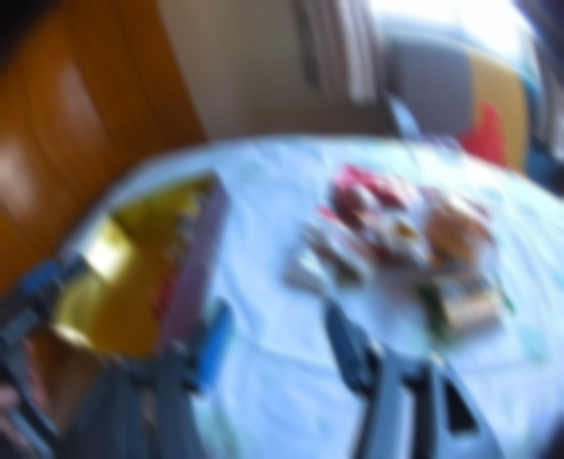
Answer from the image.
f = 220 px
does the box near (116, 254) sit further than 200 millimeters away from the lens yes
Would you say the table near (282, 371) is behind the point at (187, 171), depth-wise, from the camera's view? no
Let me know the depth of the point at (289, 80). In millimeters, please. 1053 millimeters
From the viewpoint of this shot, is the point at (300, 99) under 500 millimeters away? no
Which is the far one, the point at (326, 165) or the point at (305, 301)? the point at (326, 165)
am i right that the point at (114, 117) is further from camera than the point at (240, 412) yes
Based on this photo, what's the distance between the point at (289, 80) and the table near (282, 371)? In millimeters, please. 1439 millimeters
